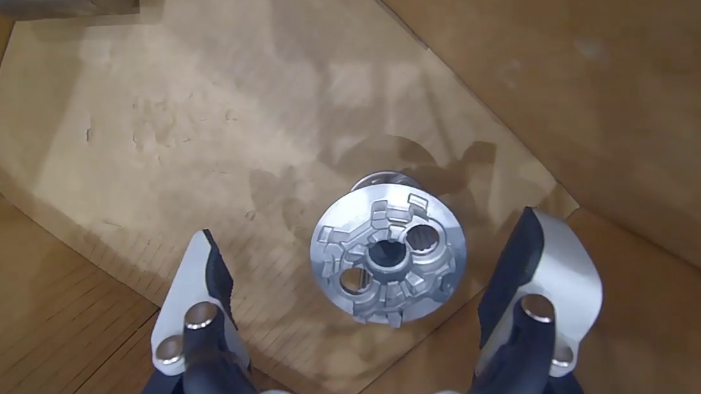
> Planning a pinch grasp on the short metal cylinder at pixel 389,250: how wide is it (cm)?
5.5cm
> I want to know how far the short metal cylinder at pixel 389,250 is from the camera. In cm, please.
11.3cm
